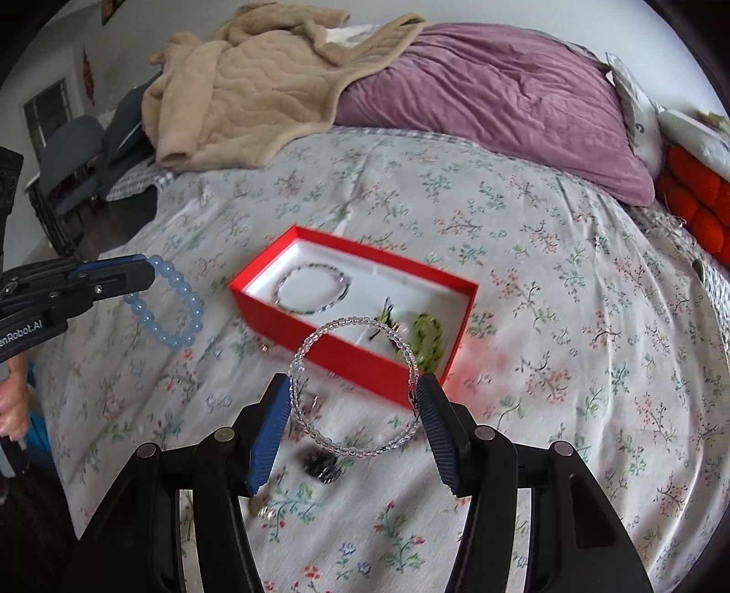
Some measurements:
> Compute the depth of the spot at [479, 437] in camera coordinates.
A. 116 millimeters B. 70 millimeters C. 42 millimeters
B. 70 millimeters
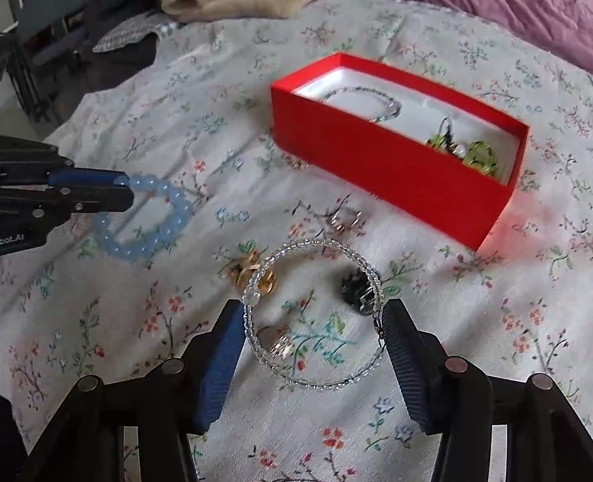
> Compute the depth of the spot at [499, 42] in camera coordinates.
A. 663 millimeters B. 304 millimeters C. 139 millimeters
B. 304 millimeters
